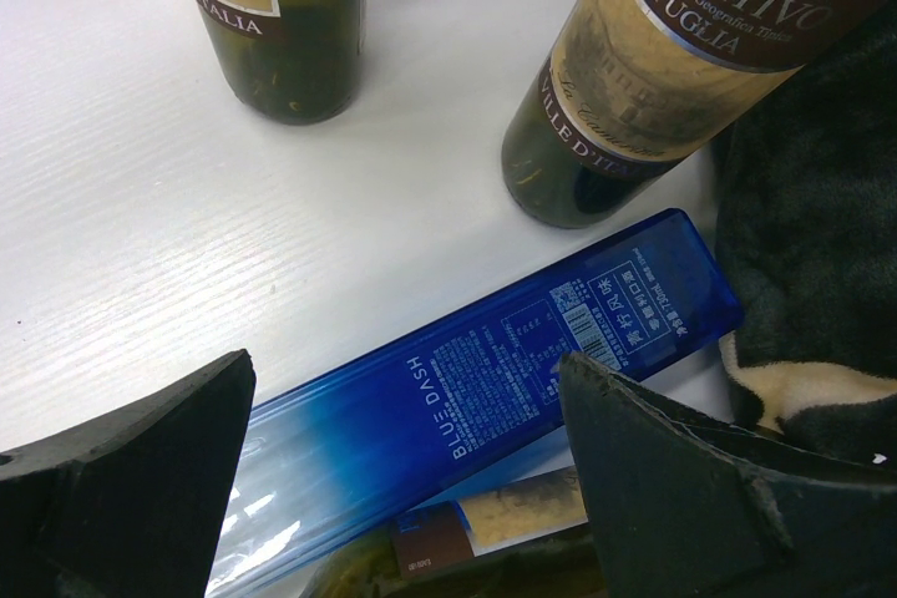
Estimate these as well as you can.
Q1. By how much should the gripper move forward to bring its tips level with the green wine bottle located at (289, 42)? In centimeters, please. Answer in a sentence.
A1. Counting only the direction the gripper points, the green wine bottle located at (289, 42) is ahead of the jaw tips by 14.2 cm.

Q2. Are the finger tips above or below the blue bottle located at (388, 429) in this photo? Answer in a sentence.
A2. The finger tips appear above the blue bottle located at (388, 429) in the photo.

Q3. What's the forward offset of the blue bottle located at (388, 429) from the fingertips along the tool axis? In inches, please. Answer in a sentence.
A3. In the gripper's forward direction, the gap from the tips to the blue bottle located at (388, 429) measures 0.4 in.

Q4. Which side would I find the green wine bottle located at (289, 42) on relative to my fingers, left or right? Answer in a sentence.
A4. Compared with the jaws, the green wine bottle located at (289, 42) is off to the left.

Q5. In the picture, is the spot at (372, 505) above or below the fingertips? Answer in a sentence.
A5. In the picture, the spot at (372, 505) is below the fingertips.

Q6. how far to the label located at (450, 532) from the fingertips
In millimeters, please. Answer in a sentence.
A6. The distance from the fingertips to the label located at (450, 532) is 85 mm.

